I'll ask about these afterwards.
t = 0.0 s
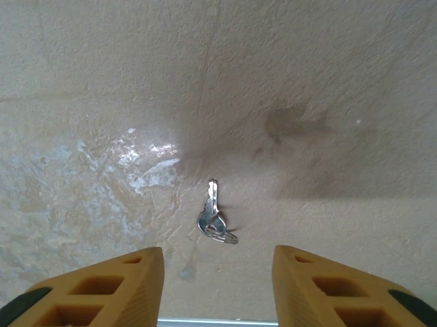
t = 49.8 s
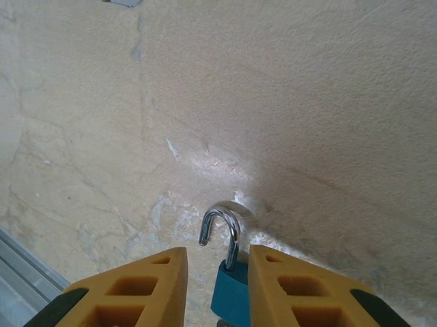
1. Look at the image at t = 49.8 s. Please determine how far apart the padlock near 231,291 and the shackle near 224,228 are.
I get 27mm.
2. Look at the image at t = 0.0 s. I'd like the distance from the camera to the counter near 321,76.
About 87mm from the camera.
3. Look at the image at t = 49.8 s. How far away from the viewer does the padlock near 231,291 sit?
Looks like 115mm.
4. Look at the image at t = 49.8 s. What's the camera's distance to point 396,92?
Maybe 74mm.
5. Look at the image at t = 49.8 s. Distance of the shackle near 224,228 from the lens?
Close to 118mm.
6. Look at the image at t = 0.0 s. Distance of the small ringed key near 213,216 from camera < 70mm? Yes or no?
no
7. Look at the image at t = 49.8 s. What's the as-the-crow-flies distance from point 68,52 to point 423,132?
About 160mm, straight-line.
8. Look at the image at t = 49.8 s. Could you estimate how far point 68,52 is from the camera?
I'd estimate 140mm.
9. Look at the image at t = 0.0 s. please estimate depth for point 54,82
It's 101mm away.
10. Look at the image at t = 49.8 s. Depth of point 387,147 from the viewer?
Approximately 79mm.
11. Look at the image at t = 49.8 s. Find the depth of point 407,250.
Somewhere near 83mm.
